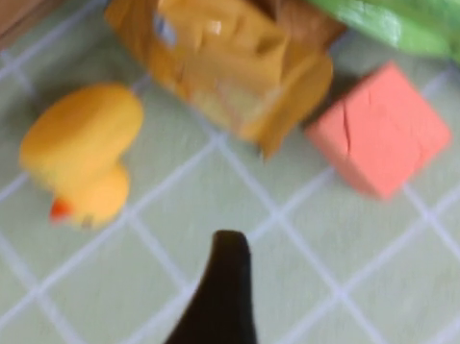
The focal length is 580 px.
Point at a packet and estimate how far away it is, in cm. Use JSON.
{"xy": [204, 40], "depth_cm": 20.1}
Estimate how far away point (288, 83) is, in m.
0.208
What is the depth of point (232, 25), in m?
0.199
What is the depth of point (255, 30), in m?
0.201
